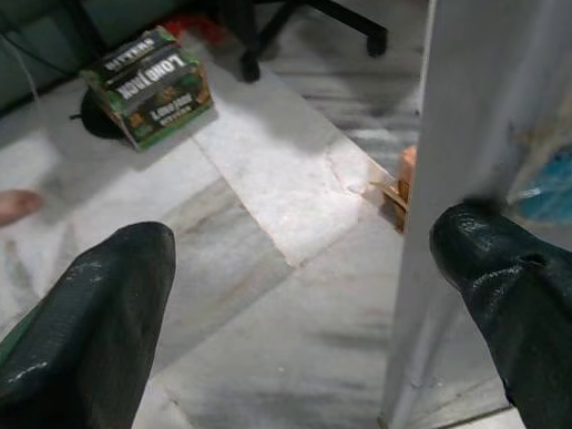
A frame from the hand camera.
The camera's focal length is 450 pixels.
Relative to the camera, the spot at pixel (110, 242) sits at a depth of 8.2 cm.
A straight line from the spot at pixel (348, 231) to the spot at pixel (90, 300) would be 84.4 cm long.
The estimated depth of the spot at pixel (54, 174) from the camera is 113.5 cm.
